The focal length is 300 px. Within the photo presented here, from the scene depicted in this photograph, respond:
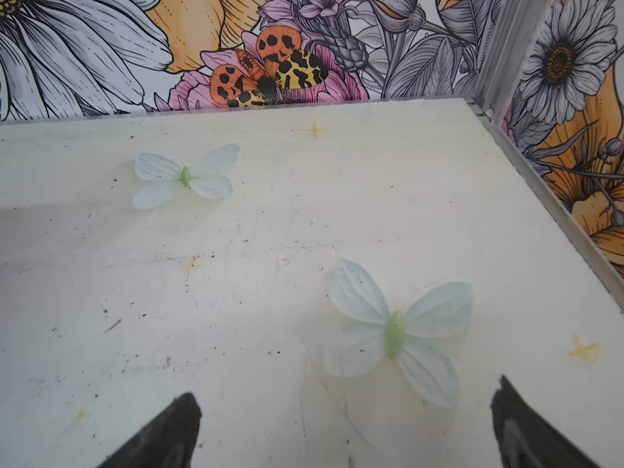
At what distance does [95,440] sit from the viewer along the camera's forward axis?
0.573 feet

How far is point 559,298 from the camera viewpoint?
199 millimetres

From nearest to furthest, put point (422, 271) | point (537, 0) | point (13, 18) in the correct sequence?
point (422, 271), point (537, 0), point (13, 18)

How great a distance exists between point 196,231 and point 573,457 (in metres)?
0.262

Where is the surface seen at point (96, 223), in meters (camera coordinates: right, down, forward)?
(-0.182, -0.008, 0.278)

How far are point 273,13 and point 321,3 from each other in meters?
0.056

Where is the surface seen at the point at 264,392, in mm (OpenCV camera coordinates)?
(-27, 89, 181)

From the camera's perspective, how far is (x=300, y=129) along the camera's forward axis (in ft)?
1.156

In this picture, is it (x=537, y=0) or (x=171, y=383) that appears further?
(x=537, y=0)

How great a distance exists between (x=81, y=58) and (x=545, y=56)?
54.4 cm

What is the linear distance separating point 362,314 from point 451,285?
2.85 inches

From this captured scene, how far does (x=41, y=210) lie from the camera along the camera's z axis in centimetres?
29.3

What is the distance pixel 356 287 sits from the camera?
21.9 cm

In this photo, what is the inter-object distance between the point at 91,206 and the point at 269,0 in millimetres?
270

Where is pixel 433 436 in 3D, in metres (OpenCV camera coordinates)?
(0.068, 0.106, 0.157)

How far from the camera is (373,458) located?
0.507 feet

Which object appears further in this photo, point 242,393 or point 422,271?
point 422,271

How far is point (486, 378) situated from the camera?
17.2cm

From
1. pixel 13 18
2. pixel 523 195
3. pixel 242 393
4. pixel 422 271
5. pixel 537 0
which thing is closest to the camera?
pixel 242 393

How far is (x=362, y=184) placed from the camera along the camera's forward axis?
0.945 ft

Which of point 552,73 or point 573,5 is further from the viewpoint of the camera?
point 552,73

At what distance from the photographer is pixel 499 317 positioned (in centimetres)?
19.5

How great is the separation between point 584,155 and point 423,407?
0.307m
